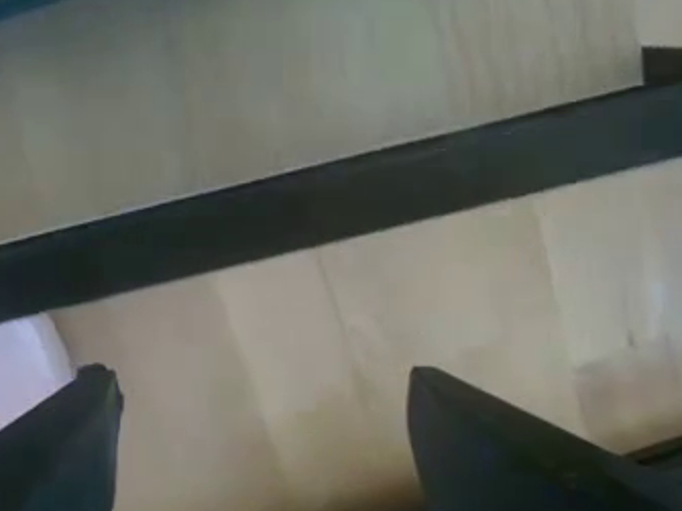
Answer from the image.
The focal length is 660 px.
For the surface at [336, 412] versus the surface at [33, 463], closer to the camera is the surface at [33, 463].
Of the two, the surface at [82, 387] and the surface at [408, 257], the farther is the surface at [408, 257].
The distance between the lens and the surface at [398, 261] is 303 mm.
Relative to the camera, the surface at [55, 505] sits at a depth of 64 mm.
The surface at [408, 257] lies at a distance from the surface at [82, 387] of about 226 mm.
The distance from the camera to the surface at [597, 493] is 70 mm.
From the surface at [33, 463] to the surface at [336, 412] it is 256 mm.
